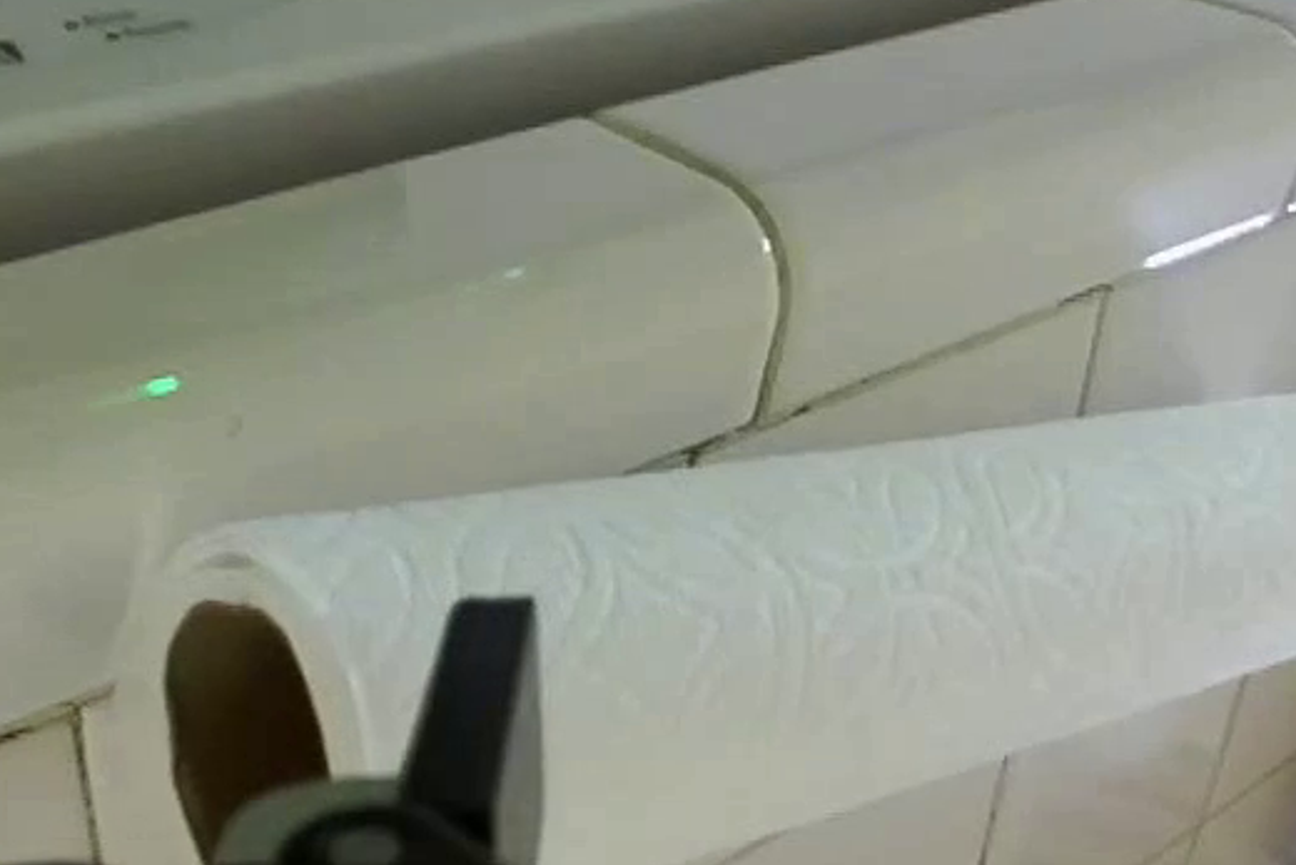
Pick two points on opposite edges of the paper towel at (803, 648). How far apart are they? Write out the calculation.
Real span ≈ 5.6 cm
Edge pixels: (780, 457), (825, 819)
Apparent span = √((825 - 780)² + (819 - 457)²) = 365 px
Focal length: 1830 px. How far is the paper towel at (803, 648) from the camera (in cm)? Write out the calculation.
Depth = focal length × real span / apparent span = 1830 × 5.6 / 365 = 28.1 cm
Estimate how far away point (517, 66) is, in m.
0.327
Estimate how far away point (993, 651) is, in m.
0.292
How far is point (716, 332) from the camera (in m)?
0.296
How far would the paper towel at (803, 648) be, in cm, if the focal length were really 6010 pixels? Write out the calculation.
Depth = focal length × real span / apparent span = 6010 × 5.6 / 365 = 92.2 cm
